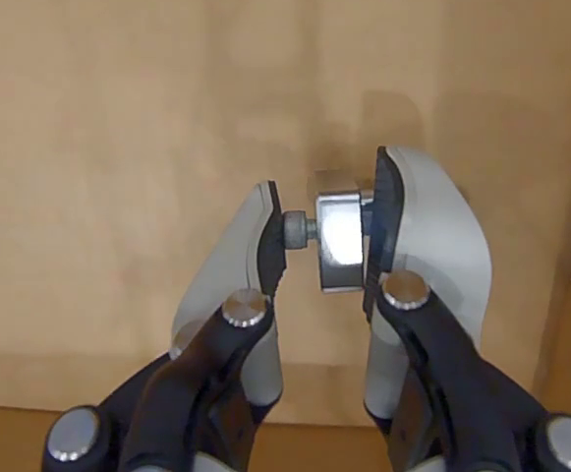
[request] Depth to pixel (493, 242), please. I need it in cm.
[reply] 14.9 cm
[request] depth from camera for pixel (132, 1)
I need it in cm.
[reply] 12.7 cm
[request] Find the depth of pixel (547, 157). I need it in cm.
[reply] 13.3 cm
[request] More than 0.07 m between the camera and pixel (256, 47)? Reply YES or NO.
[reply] YES
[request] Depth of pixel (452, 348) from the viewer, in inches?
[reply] 3.2 in
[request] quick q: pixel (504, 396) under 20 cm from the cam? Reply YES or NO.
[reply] YES
